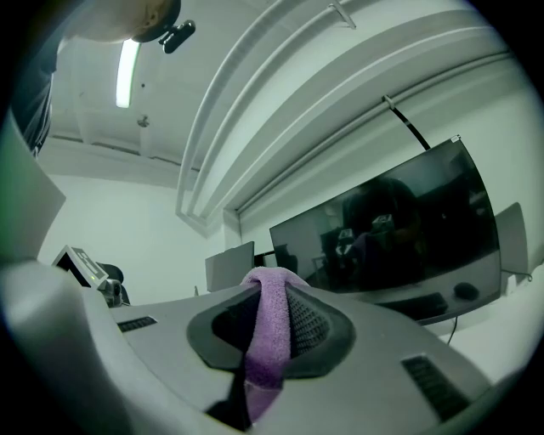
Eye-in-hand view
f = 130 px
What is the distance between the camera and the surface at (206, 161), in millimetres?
1067mm.
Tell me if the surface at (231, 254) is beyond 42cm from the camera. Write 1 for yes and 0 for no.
1
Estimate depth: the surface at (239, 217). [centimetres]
163.8cm.
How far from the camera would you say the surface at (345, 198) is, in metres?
0.306m.
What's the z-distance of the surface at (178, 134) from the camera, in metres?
1.768m.
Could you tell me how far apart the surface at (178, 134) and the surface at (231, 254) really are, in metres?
2.516m.
